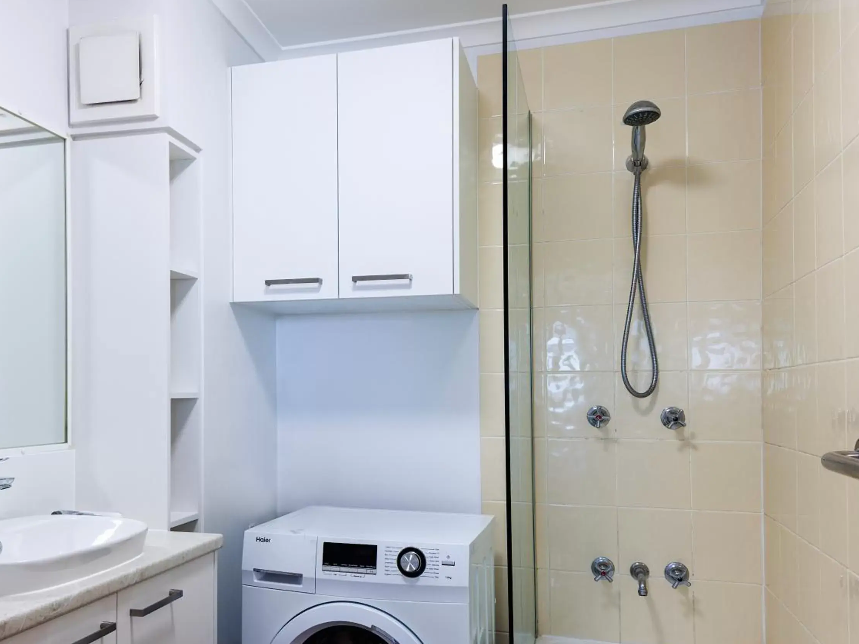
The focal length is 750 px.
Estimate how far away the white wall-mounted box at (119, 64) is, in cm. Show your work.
Edges: (114, 21), (114, 122)
Physical span ≈ 27.6 cm
Apparent span = 122 - 21 = 101 px
Depth = focal length * physical span / apparent span = 750 * 27.6 / 101 = 205.0 cm
